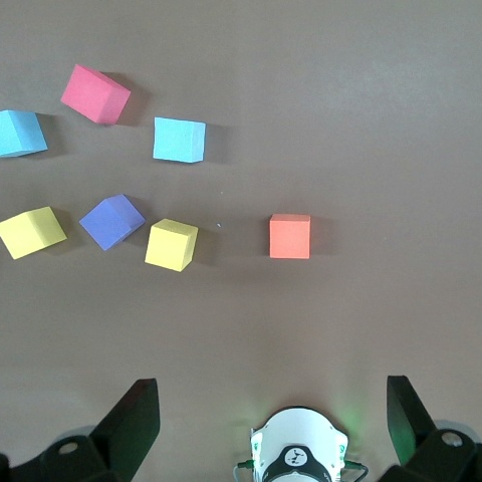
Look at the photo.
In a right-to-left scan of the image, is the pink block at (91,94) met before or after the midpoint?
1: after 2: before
1: after
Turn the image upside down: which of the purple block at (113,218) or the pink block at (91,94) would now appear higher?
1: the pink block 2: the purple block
2: the purple block
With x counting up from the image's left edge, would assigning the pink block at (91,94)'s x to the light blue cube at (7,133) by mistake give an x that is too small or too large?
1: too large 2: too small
1: too large
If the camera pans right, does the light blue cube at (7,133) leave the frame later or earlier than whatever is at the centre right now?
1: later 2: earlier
2: earlier
